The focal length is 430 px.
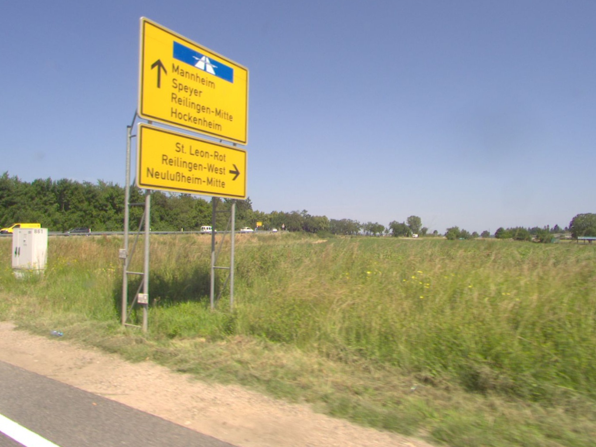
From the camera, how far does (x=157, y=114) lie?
249 inches

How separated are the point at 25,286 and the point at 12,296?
0.86m

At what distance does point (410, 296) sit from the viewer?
703cm

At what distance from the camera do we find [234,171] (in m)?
7.72

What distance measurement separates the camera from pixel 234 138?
25.2ft

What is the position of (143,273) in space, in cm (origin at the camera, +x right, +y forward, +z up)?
(-301, 840, -94)

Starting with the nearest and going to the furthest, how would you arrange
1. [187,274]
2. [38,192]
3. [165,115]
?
[165,115], [187,274], [38,192]

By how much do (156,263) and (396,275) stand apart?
4.95 m

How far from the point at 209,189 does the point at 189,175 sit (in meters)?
0.46

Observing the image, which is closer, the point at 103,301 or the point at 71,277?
the point at 103,301

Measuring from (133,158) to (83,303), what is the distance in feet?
9.14

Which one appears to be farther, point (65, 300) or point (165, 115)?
point (65, 300)

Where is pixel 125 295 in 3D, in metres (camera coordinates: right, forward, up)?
(-2.62, 6.53, -1.05)

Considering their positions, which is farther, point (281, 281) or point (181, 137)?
point (281, 281)

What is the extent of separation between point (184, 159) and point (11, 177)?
80694 mm

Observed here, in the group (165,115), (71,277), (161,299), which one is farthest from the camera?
(71,277)

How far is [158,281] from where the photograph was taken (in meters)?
8.55

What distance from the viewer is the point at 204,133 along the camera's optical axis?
716 cm

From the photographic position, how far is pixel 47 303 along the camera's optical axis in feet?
26.5

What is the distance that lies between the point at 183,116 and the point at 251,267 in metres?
4.13

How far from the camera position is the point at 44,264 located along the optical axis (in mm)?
11718

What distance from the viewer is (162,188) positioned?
6.43 meters

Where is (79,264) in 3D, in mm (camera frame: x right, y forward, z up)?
(-6127, 12084, -1100)
